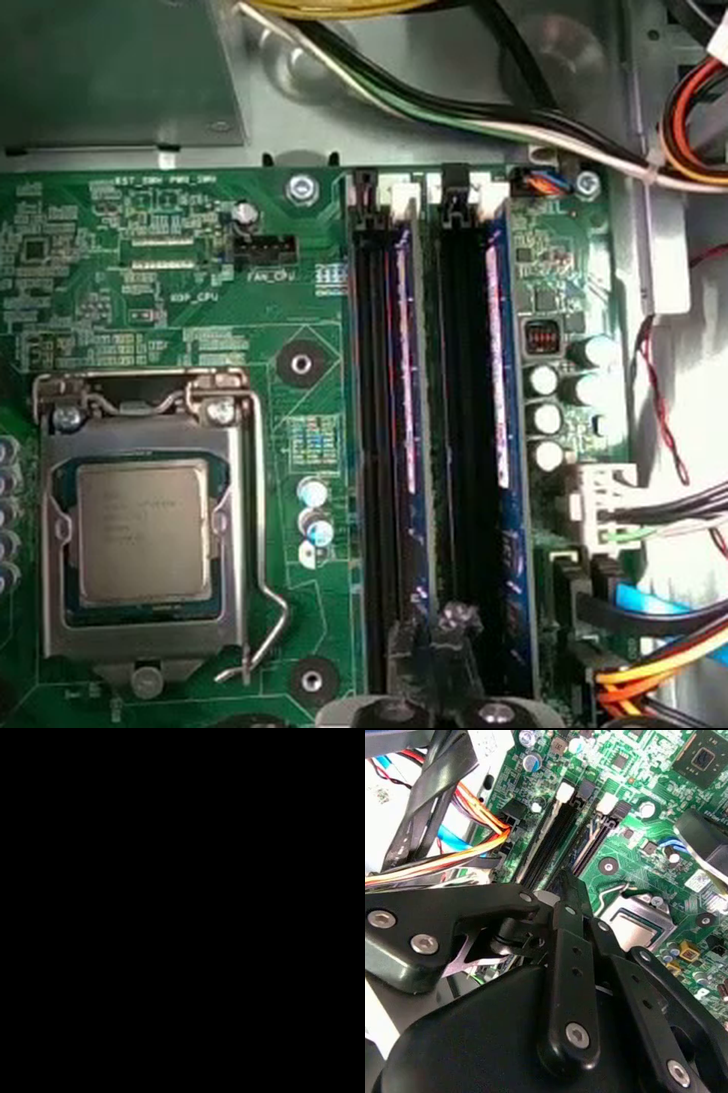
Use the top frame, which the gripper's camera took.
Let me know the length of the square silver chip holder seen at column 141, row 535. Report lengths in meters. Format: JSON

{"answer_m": 0.072}

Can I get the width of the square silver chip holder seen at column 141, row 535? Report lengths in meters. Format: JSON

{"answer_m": 0.050}

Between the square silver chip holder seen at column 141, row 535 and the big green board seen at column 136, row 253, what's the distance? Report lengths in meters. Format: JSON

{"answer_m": 0.068}

